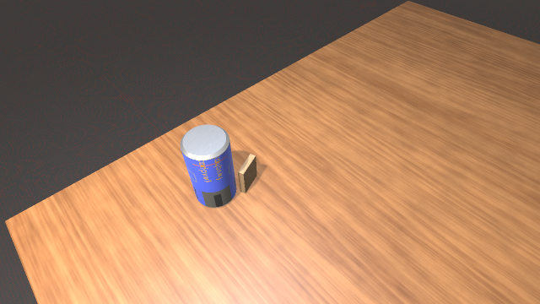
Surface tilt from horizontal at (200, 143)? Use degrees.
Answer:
~0 degrees
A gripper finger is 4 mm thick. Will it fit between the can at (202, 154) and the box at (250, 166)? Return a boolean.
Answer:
true
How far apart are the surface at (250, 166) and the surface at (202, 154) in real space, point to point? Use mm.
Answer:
~102 mm
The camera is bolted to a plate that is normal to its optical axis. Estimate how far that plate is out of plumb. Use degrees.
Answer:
~48 degrees
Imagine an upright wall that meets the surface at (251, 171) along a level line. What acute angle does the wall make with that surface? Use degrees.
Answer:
~1 degree
